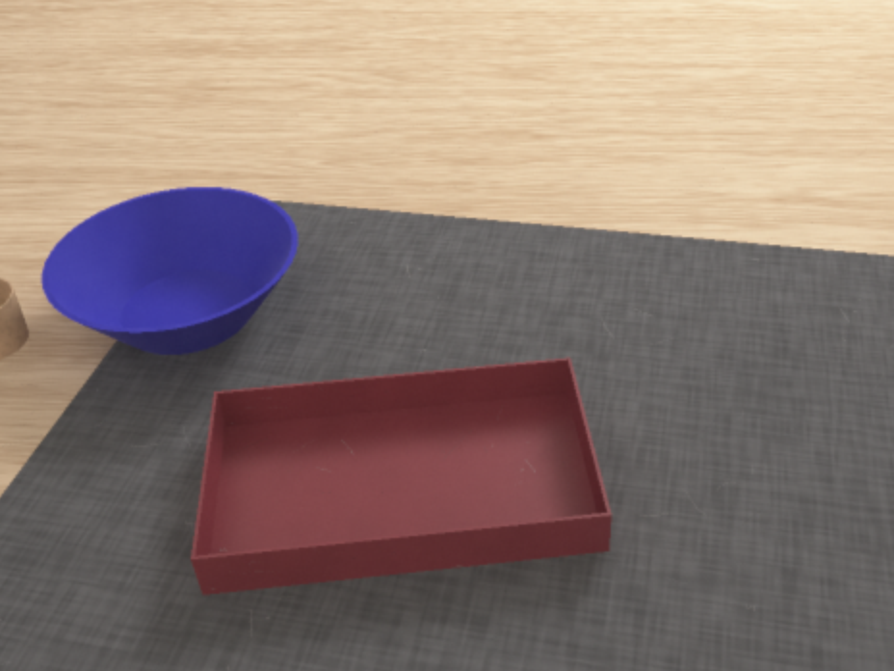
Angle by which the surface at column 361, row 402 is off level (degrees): 89 degrees
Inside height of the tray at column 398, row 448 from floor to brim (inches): 0.9 inches
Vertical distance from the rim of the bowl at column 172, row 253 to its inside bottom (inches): 1.6 inches
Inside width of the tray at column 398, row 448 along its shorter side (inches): 4.1 inches
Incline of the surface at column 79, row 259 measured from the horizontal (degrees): 54 degrees
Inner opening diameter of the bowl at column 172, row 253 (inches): 5.4 inches
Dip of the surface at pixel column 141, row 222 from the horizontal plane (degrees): 54 degrees
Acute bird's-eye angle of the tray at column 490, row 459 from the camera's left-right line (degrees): 5 degrees
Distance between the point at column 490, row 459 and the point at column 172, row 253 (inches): 10.4 inches
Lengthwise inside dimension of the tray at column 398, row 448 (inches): 7.2 inches
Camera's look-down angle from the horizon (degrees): 39 degrees
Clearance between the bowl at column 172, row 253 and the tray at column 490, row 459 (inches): 1.6 inches
